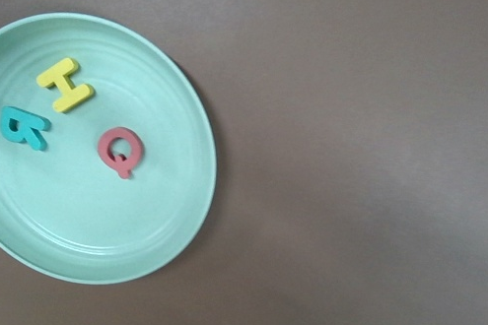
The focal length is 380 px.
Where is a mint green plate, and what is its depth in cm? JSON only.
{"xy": [114, 252], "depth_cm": 31.6}
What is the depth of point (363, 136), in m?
0.294
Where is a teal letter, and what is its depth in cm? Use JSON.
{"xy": [23, 128], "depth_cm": 28.7}
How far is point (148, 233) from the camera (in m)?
0.312
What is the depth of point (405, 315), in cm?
34.3
